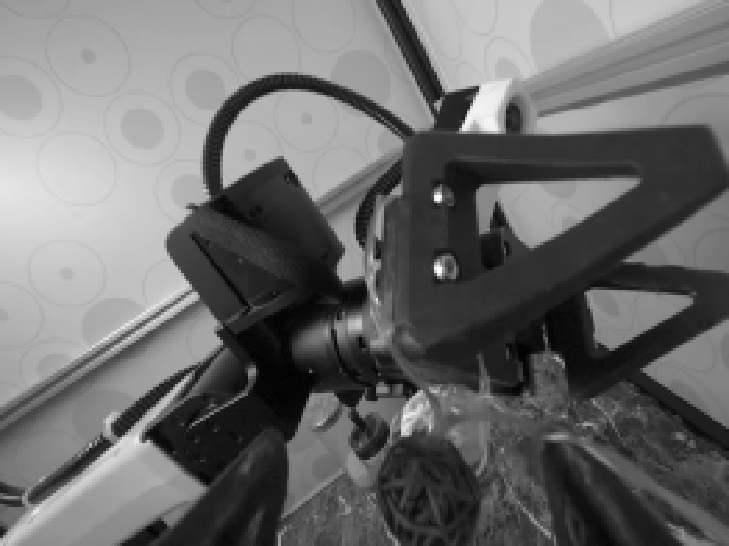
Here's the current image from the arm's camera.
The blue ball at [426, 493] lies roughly 1cm from the fingertips.
